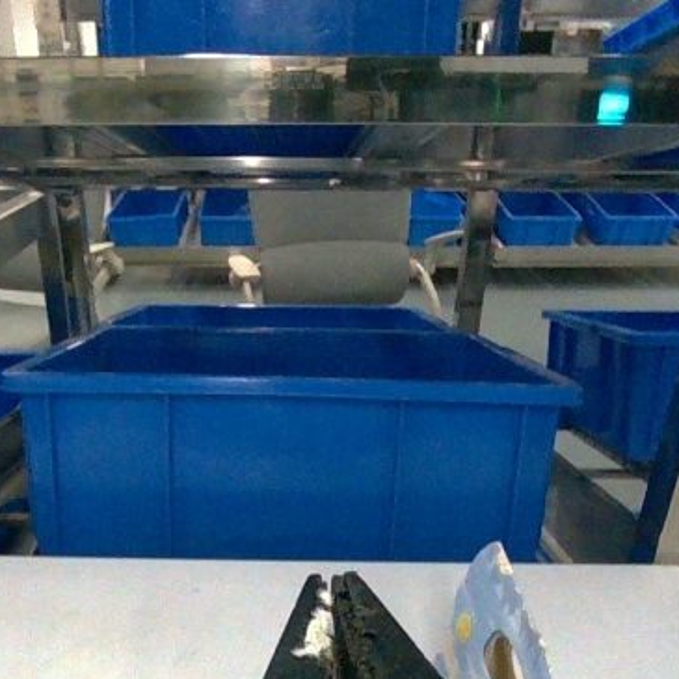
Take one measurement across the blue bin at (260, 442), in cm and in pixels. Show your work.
Actual size ≈ 43.3 cm
Opposite edges: (27, 438), (552, 449)
Size in pixels = √((552 - 27)² + (449 - 438)²) = 525 px
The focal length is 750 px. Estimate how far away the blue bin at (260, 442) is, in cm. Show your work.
Distance from the camera = focal length × actual size / size in pixels = 750 × 43.3 / 525 = 61.9 cm
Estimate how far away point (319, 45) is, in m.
0.68
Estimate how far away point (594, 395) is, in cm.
106.7
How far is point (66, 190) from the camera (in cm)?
112.1
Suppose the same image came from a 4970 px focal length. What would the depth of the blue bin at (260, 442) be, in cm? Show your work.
Distance from the camera = focal length × actual size / size in pixels = 4970 × 43.3 / 525 = 409.9 cm
